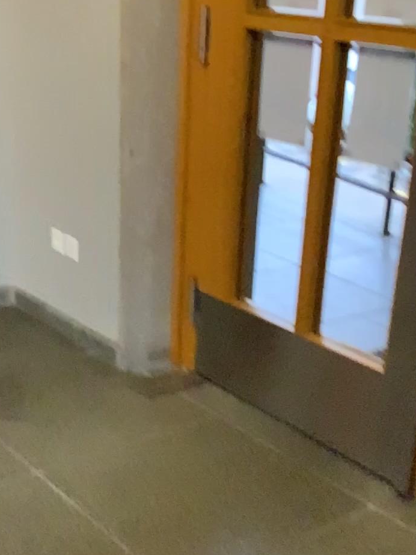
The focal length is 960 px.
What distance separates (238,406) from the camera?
3218mm

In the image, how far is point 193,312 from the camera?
11.0 ft

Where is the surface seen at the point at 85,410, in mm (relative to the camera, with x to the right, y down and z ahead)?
(-402, 439, 3124)

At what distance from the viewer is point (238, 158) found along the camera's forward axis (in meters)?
3.07

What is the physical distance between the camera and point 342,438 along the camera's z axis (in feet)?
9.36

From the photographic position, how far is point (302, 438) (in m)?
2.99

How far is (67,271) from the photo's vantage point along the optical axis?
373 centimetres

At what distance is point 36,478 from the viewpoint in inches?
105

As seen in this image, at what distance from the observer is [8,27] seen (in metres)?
3.77

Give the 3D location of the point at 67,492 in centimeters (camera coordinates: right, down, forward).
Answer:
(-39, 59, 261)

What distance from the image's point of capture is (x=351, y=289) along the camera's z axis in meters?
4.26
